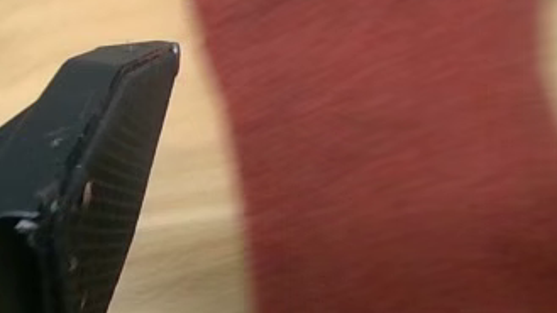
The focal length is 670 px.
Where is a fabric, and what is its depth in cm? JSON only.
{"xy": [425, 244], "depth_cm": 14.2}
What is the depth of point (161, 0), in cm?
18.6
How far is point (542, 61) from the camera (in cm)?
17.4
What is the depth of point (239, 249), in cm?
14.7
